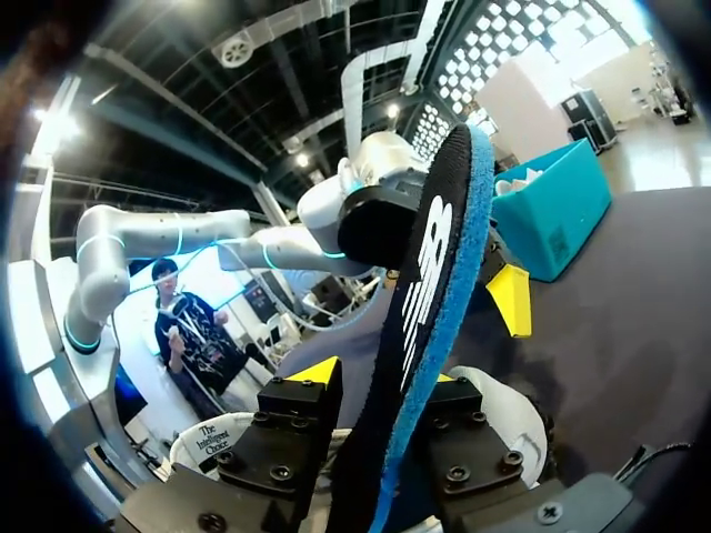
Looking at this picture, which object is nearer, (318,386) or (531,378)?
(318,386)

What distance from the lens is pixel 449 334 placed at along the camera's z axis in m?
0.053

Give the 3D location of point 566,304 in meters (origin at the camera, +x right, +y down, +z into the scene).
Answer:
(0.240, 0.039, 0.212)

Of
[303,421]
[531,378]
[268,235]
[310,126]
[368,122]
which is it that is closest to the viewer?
[303,421]

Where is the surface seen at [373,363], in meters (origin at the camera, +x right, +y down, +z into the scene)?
(0.005, 0.167, 0.408)

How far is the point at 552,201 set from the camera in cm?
24.8

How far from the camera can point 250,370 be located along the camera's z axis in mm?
1282

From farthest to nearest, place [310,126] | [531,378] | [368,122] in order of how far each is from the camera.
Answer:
[368,122] > [310,126] > [531,378]

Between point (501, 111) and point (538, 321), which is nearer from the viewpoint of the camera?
point (538, 321)

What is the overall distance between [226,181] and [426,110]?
6.314 meters

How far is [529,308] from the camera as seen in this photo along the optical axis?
11.3 cm

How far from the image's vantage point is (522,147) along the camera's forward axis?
13.867 feet

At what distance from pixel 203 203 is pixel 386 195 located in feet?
21.622

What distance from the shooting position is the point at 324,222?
1.080 ft

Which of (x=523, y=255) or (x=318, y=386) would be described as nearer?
(x=318, y=386)

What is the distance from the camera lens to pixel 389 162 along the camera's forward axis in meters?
0.258

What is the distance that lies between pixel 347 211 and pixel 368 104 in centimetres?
689.6

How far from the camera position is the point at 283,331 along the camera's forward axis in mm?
3474

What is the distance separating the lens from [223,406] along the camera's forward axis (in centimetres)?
154.4

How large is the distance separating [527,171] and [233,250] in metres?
0.759

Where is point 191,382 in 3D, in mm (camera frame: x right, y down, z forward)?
(-1953, 1192, 1777)

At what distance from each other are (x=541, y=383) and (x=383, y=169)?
0.934 ft

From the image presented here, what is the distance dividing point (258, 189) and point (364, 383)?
258.27 inches
